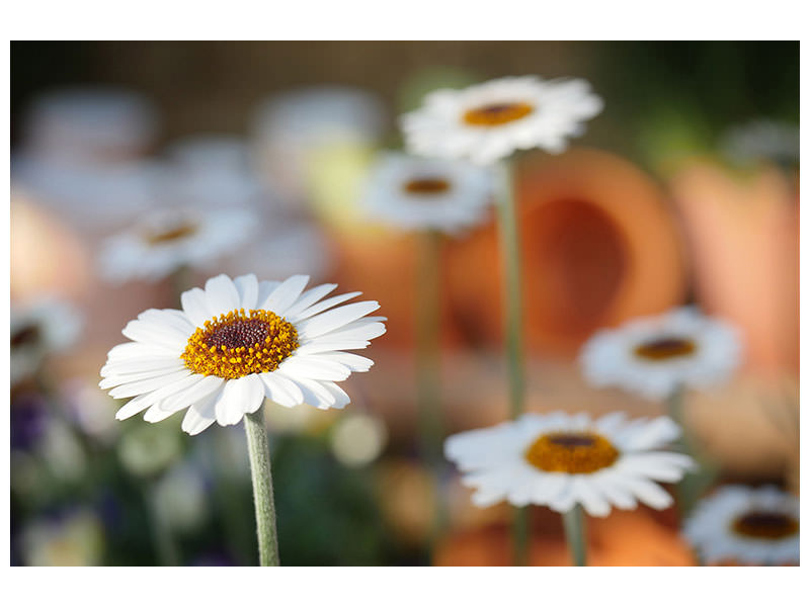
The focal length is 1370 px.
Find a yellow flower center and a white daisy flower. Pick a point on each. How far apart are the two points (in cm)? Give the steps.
Yellow flower center: pixel (240, 344), depth ≈ 23.6 cm
White daisy flower: pixel (241, 351), depth ≈ 23.4 cm
Difference across the image ≈ 0.1 cm
Depth difference = 23.6 - 23.4 = 0.2 cm
Straight-line distance = sqrt(difference across the image^2 + depth difference^2) = sqrt(0.1^2 + 0.2^2) = 0.2 cm
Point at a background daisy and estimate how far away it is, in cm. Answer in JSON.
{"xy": [570, 462], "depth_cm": 26.6}
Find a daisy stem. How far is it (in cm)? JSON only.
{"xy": [512, 328], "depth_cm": 32.8}
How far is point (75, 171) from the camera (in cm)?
45.3
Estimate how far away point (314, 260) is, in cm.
44.3
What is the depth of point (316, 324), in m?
0.240
